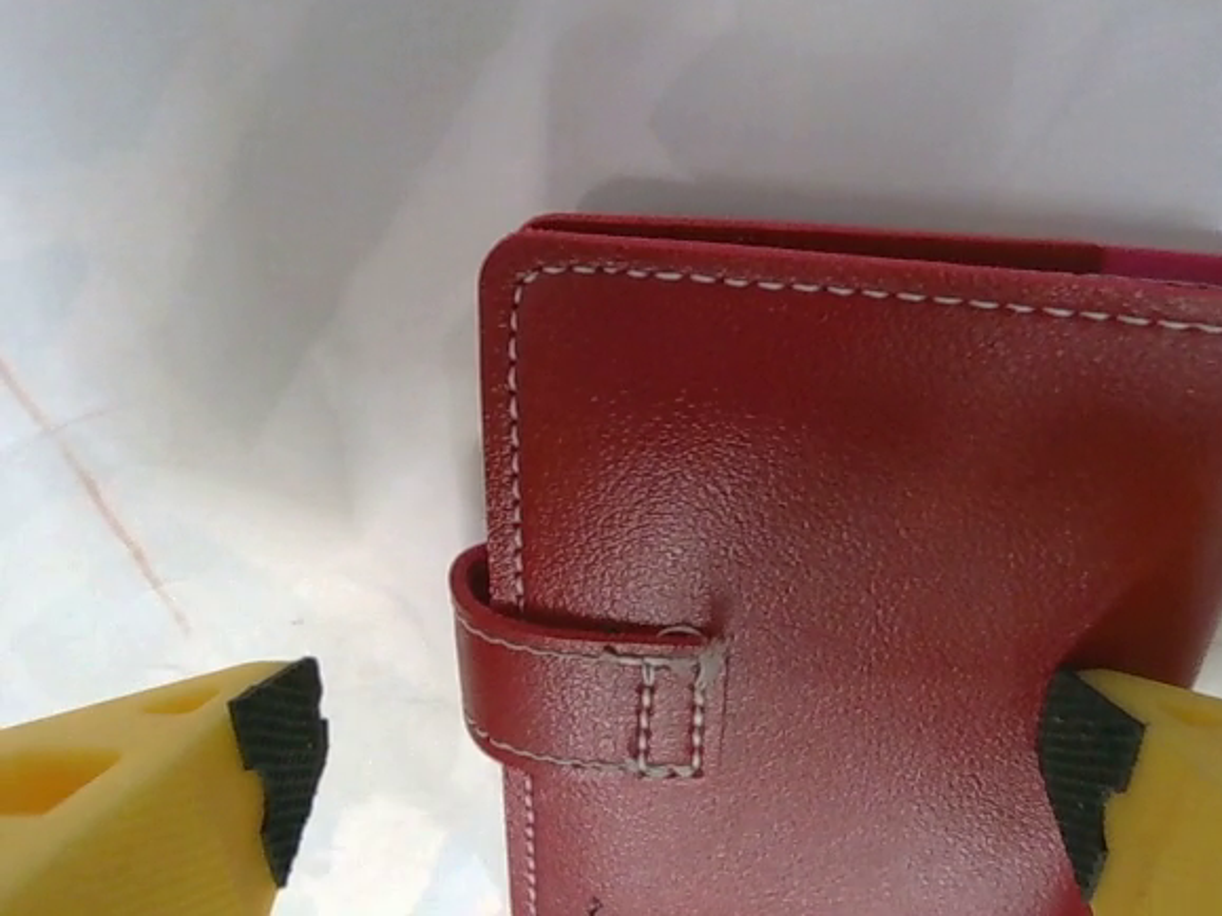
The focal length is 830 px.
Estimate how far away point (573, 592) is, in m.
0.09
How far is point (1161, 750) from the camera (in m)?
0.07
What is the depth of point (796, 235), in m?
0.08
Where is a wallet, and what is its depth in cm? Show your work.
Location: (889, 516)
Opposite edges: (460, 556), (1220, 608)
Size in the image = sqrt((1220 - 460)**2 + (608 - 556)**2) = 762 px
Physical size ~ 8.3 cm
Distance from the camera = focal length * physical size / size in the image = 830 * 8.3 / 762 = 9.0 cm
